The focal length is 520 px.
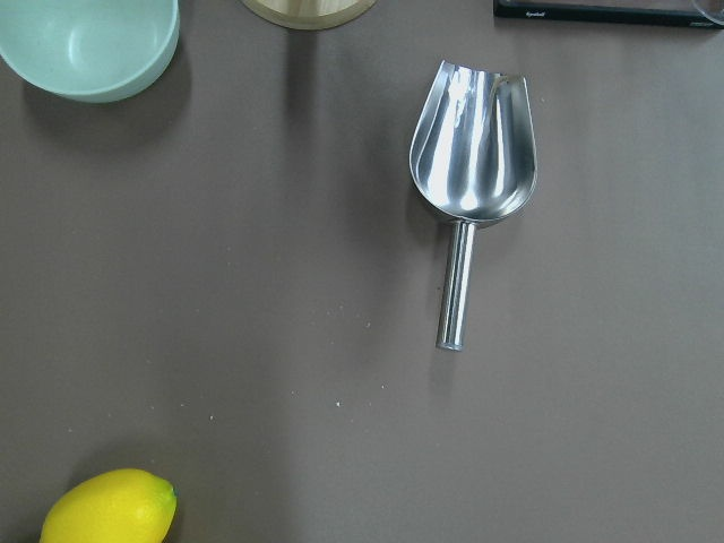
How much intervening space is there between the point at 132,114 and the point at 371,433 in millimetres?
321

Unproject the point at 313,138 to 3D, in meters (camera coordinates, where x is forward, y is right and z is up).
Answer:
(0.432, -0.041, 0.108)

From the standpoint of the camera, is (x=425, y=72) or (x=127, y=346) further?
(x=425, y=72)

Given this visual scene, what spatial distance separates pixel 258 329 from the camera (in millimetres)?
412

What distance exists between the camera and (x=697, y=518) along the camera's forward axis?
0.41 metres

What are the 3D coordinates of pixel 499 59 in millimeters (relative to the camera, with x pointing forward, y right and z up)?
(447, 116, 180)

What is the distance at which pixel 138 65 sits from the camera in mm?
423

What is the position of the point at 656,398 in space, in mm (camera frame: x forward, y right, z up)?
(420, 236, -104)

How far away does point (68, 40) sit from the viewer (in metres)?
0.42

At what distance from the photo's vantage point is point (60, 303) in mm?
407

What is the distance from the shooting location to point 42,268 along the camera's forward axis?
1.343 feet

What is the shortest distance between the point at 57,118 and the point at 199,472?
305 mm

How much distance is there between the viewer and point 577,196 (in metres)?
0.44

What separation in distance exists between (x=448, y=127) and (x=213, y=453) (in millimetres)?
311

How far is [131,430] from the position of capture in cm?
39.9

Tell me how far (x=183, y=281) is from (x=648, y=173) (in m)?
0.39

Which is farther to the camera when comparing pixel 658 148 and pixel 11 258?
pixel 658 148

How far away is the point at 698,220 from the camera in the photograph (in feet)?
1.44

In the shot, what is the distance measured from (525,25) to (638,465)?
377 millimetres

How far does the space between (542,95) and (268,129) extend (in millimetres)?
233
